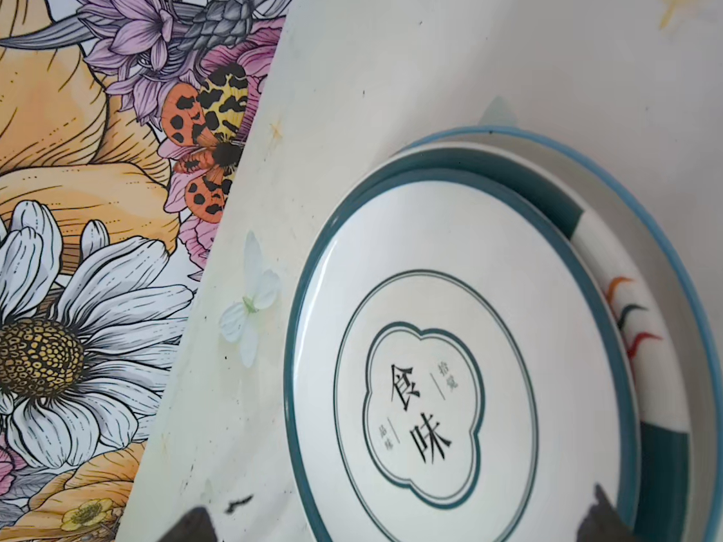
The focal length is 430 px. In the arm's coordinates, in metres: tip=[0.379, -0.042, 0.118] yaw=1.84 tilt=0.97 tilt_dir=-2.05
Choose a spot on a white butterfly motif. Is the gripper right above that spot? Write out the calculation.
White butterfly motif: pixel (238, 327)
Spot straight below the gripper: (553, 465)
Offset right in the picture ≈ -0.322 m
Offset up in the picture ≈ 0.052 m
Picture right, in the arm's axes = (cos(yaw), sin(yaw)) = (cos(1.84), sin(1.84)) = (-0.266, 0.964)
Picture up, in the arm's axes = (-sin(yaw), cos(yaw)) = (-0.964, -0.266)
Move = offset right × picture right + offset up × picture up = -0.322 × (-0.266, 0.964) + 0.052 × (-0.964, -0.266) = (0.036, -0.324) m
Target = tip + move = (0.379, -0.042) + (0.036, -0.324) = (0.415, -0.366) m
Distance to move = √(0.036² + (-0.324)²) = 0.326 m
Lined up (within 0.02 m)? 0.326 ≥ 0.02, so no
